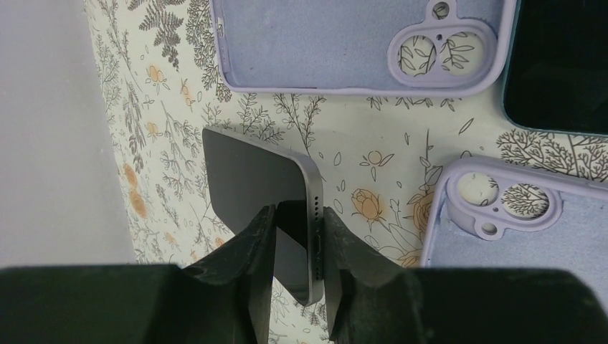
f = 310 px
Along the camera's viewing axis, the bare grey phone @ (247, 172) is 6.9 in out.
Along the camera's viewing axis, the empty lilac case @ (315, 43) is 6.1 in out.
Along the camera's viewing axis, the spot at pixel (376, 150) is 6.3 in out.
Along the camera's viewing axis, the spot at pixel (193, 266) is 3.1 in out.
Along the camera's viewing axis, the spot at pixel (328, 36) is 5.9 in out.
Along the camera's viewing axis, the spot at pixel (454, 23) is 4.6 in out.
